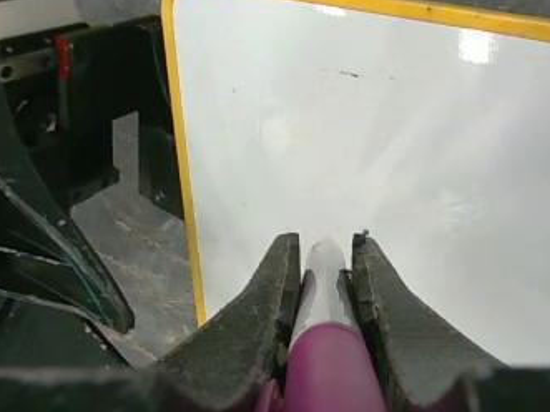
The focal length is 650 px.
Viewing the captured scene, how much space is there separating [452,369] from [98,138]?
284mm

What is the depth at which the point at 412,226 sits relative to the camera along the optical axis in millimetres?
233

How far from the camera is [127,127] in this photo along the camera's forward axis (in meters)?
0.469

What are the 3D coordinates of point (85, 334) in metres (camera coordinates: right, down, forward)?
(-0.125, 0.085, 0.451)

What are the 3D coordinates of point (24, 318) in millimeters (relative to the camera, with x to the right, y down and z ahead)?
(-178, 79, 484)

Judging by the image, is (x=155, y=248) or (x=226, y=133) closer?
(x=226, y=133)

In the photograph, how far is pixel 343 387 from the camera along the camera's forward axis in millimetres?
77

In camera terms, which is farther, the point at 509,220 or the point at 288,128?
the point at 288,128

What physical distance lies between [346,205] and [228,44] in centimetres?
7.7

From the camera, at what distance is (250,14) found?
0.775ft

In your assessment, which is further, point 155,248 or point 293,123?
point 155,248

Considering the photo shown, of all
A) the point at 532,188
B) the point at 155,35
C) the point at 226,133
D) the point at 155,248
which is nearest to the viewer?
the point at 532,188

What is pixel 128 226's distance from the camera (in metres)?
0.451

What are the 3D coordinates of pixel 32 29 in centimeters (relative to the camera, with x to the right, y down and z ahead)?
(-10.8, -8.0, 29.8)

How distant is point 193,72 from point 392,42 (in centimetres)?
9.5

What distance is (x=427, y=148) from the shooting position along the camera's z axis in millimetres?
214

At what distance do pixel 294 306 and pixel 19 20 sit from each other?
235 millimetres

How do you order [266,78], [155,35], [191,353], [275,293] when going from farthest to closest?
[155,35] → [266,78] → [275,293] → [191,353]

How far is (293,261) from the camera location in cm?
12.9

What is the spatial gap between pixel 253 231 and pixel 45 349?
247 mm

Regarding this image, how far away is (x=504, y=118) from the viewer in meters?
0.192

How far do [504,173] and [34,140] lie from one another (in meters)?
0.207

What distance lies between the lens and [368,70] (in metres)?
0.215
